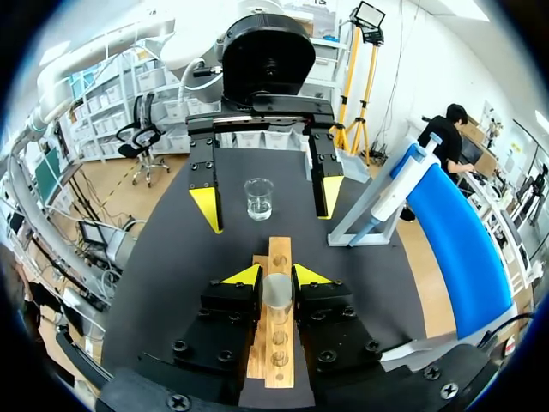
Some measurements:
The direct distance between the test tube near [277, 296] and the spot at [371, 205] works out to 490 mm.
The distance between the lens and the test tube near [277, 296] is 89 mm.
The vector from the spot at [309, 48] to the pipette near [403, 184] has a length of 191 mm.
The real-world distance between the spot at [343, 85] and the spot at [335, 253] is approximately 1648 mm.
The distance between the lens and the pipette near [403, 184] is 191 mm.
